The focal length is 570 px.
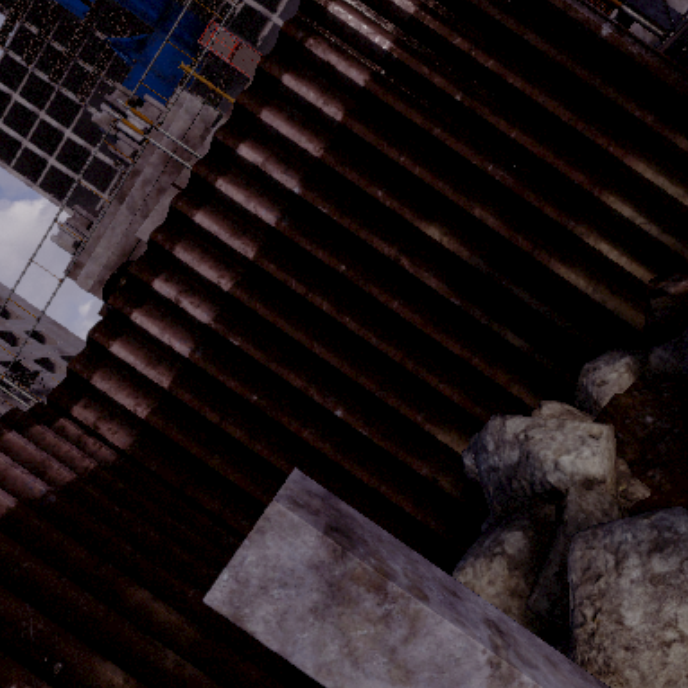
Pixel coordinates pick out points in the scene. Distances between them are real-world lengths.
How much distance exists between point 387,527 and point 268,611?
4.91 meters

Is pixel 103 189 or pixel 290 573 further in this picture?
pixel 103 189

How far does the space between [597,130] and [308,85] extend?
139 inches

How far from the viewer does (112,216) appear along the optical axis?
35.4 ft

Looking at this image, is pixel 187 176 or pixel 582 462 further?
pixel 187 176

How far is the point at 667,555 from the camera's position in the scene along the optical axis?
3.28 metres

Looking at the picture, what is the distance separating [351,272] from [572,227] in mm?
2734

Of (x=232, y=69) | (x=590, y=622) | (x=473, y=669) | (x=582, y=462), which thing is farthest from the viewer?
(x=232, y=69)

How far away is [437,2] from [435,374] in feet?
14.8

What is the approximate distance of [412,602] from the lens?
102 inches

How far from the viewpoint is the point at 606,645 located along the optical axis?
3258 mm

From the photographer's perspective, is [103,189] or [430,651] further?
[103,189]

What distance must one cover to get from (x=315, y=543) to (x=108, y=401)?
585cm

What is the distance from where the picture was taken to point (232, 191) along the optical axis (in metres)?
7.33

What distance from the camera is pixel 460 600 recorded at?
9.57 feet

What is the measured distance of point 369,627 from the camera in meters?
2.61

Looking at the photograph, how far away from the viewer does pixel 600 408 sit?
18.5ft

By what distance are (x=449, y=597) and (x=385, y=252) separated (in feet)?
16.2

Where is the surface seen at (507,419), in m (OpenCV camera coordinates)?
(1.60, 0.75, 5.52)

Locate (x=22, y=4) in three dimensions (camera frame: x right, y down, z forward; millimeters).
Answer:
(-38686, -40729, 72869)

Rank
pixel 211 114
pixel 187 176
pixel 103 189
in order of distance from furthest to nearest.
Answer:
pixel 103 189, pixel 211 114, pixel 187 176

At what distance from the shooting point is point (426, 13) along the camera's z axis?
23.2ft

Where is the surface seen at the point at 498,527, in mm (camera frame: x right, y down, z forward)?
(1434, 1704, 5189)
